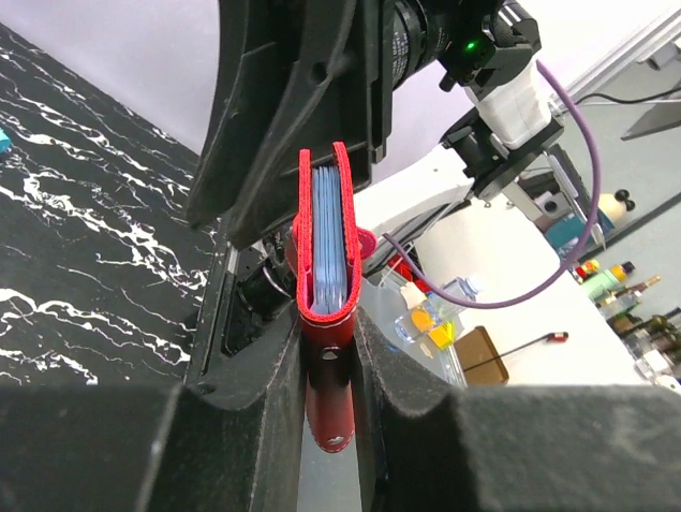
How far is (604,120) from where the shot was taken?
3029 millimetres

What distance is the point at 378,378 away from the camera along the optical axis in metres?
0.080

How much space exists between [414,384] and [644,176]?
334.9 centimetres

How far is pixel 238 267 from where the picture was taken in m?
0.575

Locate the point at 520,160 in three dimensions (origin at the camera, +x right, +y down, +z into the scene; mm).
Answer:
(210, -111, 493)

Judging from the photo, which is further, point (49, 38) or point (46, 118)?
point (49, 38)

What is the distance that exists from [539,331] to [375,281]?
1.929 m

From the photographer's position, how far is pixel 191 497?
0.107 ft

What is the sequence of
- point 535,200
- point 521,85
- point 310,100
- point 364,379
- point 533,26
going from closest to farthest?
point 364,379 → point 310,100 → point 533,26 → point 521,85 → point 535,200

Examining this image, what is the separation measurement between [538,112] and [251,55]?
36.1 centimetres

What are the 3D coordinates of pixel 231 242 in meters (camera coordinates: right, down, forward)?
(-0.047, -0.006, 0.181)

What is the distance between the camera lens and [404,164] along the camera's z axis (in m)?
0.812

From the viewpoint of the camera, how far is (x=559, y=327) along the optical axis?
236.3 cm

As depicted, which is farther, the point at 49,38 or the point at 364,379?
the point at 49,38

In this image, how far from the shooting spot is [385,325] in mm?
790

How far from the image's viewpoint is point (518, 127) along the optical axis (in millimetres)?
451

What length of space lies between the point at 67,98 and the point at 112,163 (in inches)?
4.49

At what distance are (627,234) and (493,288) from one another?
2.922 ft

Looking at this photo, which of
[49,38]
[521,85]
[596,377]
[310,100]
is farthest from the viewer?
[596,377]

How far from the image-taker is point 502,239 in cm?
285.8

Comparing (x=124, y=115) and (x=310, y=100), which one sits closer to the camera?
(x=310, y=100)

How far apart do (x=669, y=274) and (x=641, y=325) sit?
432 millimetres

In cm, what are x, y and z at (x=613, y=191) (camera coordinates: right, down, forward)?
(183.2, -43.1, 282.0)
